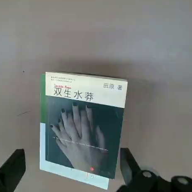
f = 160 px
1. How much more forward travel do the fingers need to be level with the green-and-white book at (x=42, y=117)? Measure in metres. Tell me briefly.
Around 0.211 m forward.
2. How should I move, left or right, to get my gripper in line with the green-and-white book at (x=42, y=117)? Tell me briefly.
Easy: left.
